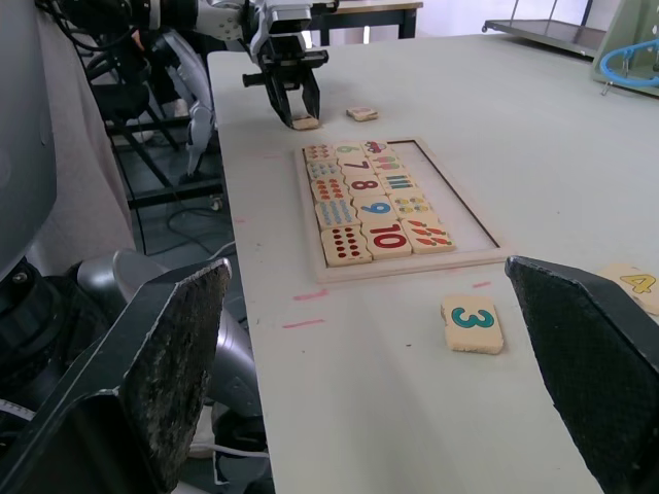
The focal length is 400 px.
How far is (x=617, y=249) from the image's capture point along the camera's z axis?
25.4 cm

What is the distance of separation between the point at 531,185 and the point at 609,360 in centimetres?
29.1

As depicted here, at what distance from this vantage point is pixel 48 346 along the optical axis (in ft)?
0.972

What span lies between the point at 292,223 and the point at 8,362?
22.2cm

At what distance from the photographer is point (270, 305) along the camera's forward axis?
0.226 meters

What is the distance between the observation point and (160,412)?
6.5cm

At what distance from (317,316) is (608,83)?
1.790 ft

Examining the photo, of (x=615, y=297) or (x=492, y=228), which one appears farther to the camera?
(x=492, y=228)

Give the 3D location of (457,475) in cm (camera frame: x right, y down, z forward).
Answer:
(4.9, 8.6, 15.0)

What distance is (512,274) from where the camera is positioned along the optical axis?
96mm

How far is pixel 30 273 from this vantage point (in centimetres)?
30.2

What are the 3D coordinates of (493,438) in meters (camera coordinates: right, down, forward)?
(0.067, 0.077, 0.161)

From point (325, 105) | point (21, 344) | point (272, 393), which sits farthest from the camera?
point (325, 105)

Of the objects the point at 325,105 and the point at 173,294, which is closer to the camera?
the point at 173,294

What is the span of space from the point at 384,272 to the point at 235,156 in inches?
8.66

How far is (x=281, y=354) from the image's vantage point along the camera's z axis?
0.650ft

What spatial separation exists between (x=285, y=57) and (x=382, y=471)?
1.361 ft

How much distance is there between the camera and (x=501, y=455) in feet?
0.508

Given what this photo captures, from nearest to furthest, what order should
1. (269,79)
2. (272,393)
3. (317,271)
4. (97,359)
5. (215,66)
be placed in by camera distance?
1. (97,359)
2. (272,393)
3. (317,271)
4. (269,79)
5. (215,66)

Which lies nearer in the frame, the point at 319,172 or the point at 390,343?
the point at 390,343

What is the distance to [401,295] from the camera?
22.9 centimetres

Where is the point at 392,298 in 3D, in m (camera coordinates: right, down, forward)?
(0.036, 0.029, 0.227)

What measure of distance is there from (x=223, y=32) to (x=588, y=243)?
0.441 m
